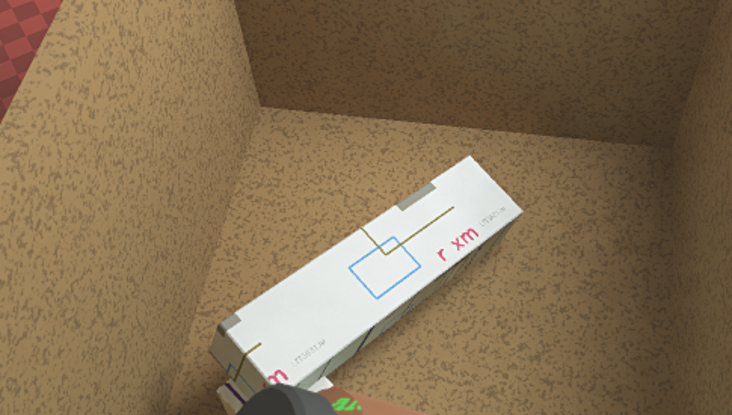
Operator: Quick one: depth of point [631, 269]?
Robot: approx. 0.556m
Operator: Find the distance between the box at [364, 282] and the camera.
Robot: approx. 0.492m
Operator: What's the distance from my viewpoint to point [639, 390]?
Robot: approx. 0.513m
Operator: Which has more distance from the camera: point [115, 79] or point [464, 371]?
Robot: point [464, 371]
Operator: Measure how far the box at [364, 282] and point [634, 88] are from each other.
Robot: approx. 0.210m
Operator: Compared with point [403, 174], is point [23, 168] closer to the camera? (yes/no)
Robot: yes
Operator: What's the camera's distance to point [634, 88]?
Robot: approx. 0.565m
